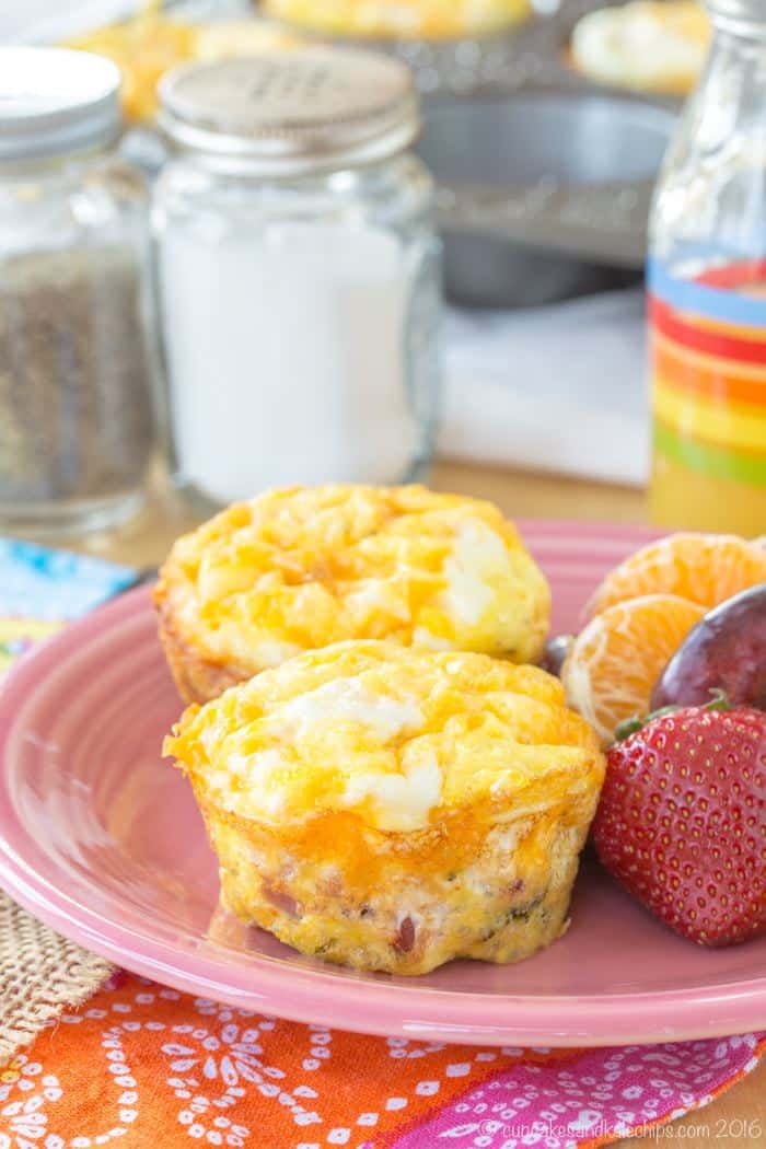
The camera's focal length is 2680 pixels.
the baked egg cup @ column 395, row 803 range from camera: 417 mm
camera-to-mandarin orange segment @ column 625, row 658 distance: 463 mm
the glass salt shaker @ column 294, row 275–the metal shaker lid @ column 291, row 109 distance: 35 mm
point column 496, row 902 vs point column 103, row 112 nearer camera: point column 496, row 902
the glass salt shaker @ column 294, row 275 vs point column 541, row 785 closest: point column 541, row 785
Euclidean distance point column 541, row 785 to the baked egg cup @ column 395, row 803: 23 mm
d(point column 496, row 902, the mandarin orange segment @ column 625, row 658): 59 mm
